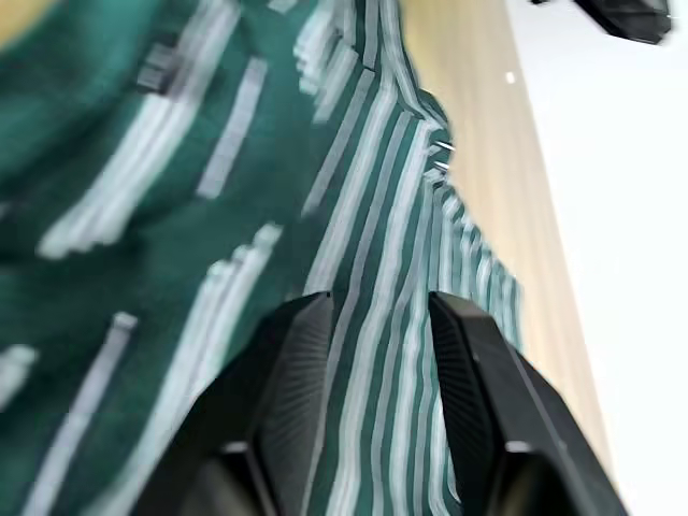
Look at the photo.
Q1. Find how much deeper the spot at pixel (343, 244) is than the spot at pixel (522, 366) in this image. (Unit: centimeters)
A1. Approximately 11.6 cm.

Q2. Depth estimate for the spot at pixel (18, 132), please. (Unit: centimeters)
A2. Approximately 9.0 cm.

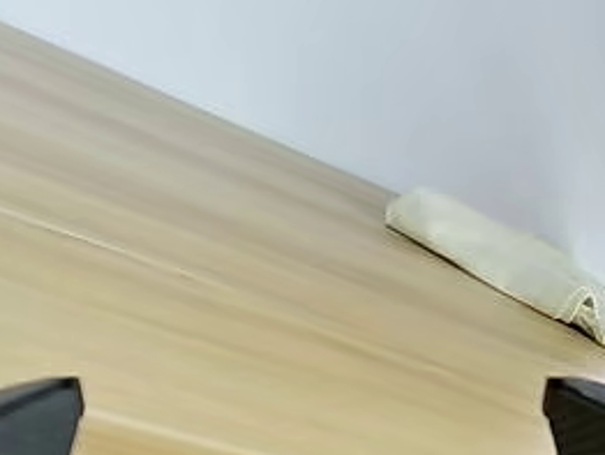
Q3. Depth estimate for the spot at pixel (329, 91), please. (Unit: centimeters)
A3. Approximately 70.1 cm.

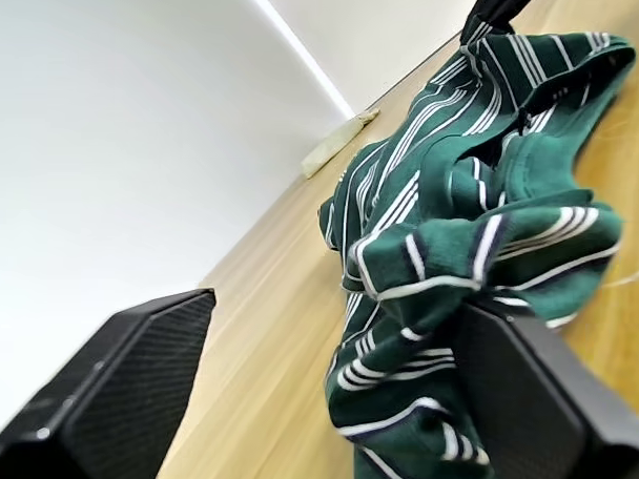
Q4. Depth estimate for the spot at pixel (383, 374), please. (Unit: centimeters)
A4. Approximately 8.9 cm.

